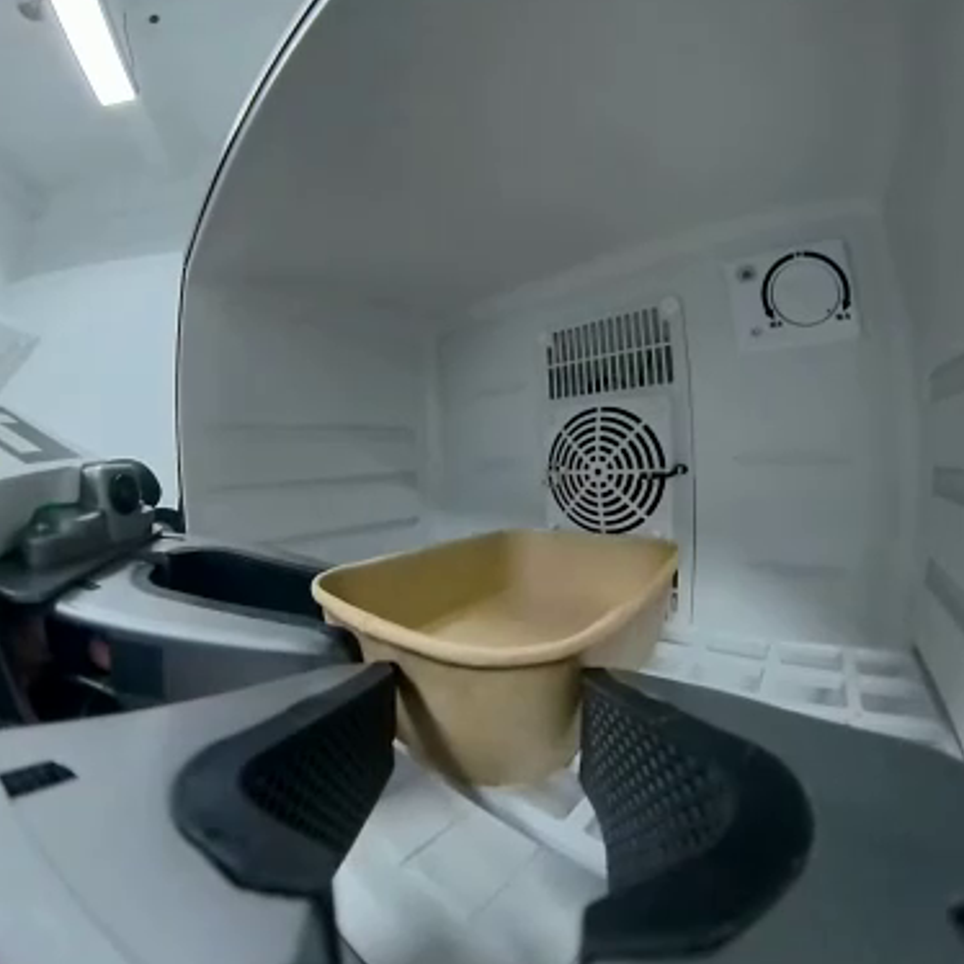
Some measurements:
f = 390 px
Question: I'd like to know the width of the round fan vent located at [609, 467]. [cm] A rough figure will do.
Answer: 8cm

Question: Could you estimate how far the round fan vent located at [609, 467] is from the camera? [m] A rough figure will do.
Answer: 0.24m

